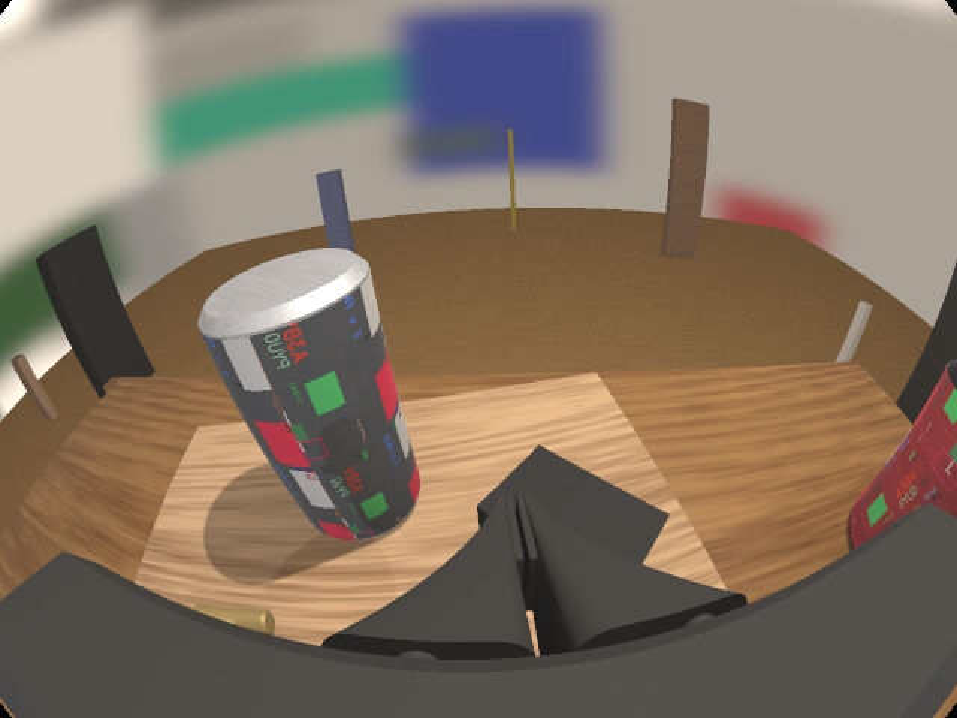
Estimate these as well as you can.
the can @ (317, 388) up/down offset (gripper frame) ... 33 mm up
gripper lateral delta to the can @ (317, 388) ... 59 mm to the left
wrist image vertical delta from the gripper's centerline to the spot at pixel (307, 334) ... 51 mm up
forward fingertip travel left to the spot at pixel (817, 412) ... 94 mm
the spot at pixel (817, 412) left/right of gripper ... right
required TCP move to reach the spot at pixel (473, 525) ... 11 mm to the left / 46 mm down / 62 mm forward
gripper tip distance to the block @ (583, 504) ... 53 mm
